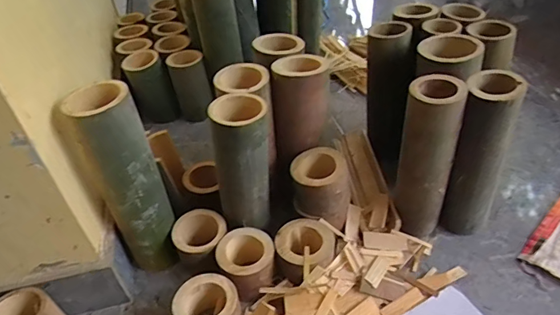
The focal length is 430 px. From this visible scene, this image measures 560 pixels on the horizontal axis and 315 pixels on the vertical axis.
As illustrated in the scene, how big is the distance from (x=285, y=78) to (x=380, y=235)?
0.315m

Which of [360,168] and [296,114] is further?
[360,168]

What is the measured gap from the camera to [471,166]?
2.254 feet

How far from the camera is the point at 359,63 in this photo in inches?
47.19

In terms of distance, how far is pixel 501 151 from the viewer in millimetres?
665

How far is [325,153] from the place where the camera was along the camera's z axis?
0.726 m

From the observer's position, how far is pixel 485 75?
65.5 cm

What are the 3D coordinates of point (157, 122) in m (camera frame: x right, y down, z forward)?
(-0.314, -0.088, 1.109)

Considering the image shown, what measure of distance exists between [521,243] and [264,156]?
0.470m

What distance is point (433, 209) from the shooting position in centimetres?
73.6

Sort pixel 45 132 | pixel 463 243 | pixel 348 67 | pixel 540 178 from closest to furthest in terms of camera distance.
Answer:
pixel 45 132 < pixel 463 243 < pixel 540 178 < pixel 348 67

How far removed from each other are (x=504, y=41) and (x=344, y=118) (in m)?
0.405

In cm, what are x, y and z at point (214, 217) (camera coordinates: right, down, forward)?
(-11.2, 10.2, 74.0)

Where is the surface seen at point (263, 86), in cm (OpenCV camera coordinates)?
(-2.6, -11.2, 68.5)

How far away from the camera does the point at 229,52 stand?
102.3 cm

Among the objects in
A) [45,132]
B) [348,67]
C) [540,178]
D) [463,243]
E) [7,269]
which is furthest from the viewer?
[348,67]

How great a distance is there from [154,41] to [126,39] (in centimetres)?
8.8

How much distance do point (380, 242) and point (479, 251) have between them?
0.568 feet

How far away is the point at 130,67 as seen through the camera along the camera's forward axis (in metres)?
1.013

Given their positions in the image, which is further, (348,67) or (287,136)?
(348,67)

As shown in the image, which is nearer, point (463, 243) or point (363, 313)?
point (363, 313)

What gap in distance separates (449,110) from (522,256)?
31.1 cm

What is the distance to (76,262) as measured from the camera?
66.0 centimetres
